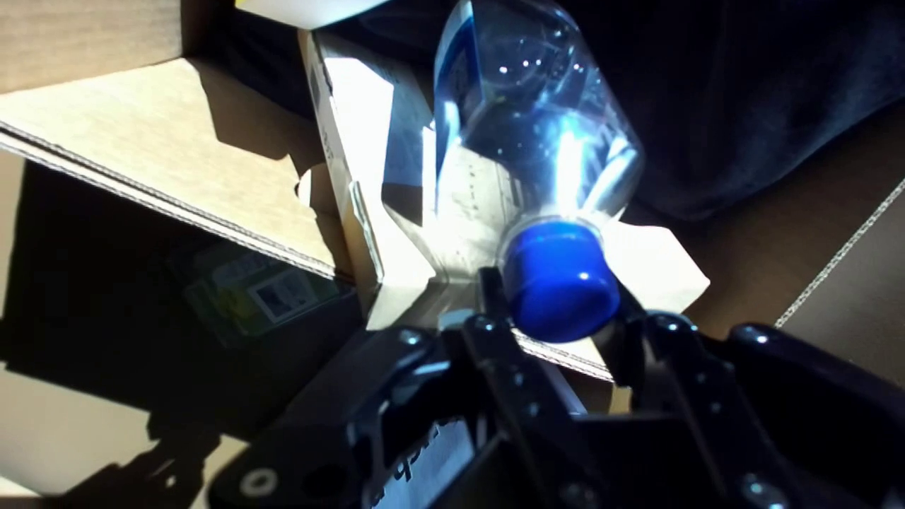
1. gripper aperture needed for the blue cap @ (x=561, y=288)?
approx. 0.028 m
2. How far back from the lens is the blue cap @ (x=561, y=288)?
approx. 0.136 m
